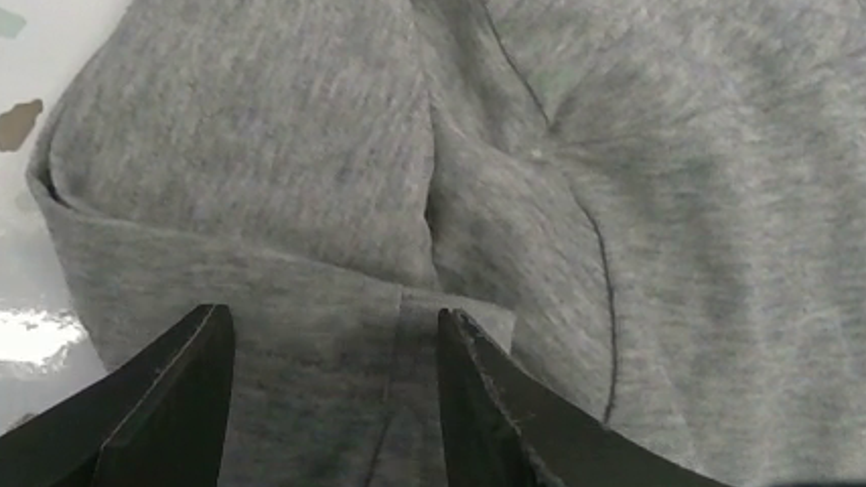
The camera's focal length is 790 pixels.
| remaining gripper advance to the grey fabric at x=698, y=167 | 1.6 inches |
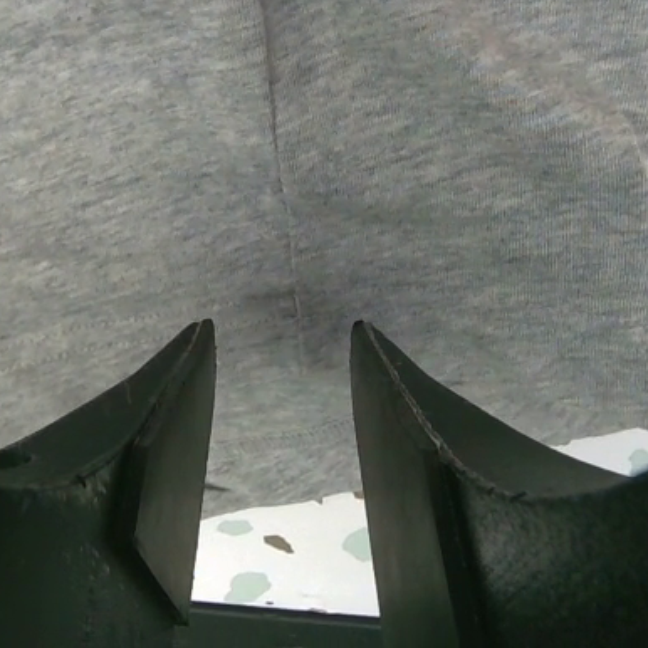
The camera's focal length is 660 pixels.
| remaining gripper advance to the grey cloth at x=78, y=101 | 1.8 inches |
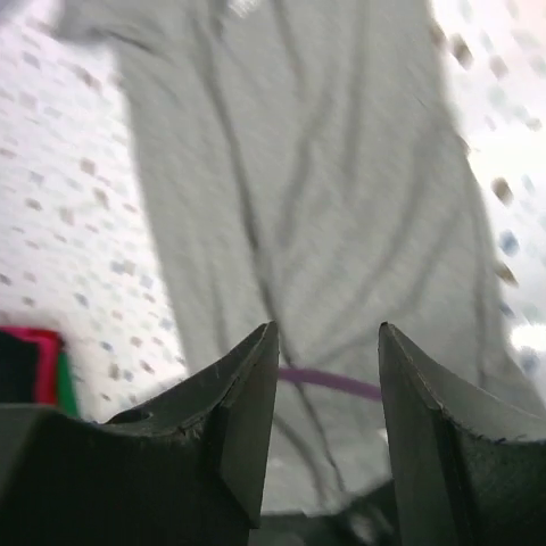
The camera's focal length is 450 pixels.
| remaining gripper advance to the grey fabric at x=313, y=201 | 10.2 inches |
